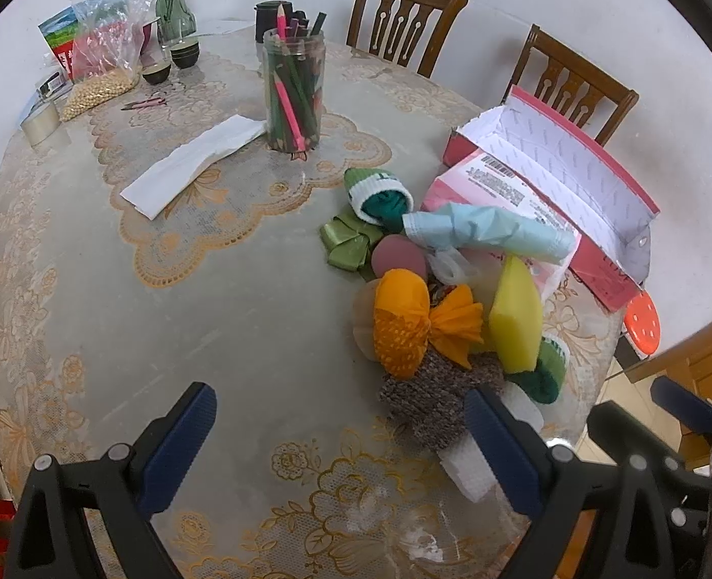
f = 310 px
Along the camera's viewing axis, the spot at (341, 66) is 47.9cm out.
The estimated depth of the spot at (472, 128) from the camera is 34.0cm.
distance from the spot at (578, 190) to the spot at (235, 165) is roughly 46.9cm
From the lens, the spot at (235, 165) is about 30.1cm away.
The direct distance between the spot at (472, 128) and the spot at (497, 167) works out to 11.9cm.
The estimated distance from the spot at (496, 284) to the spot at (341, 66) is 51.0cm.
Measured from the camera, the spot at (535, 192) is 26.8cm away.
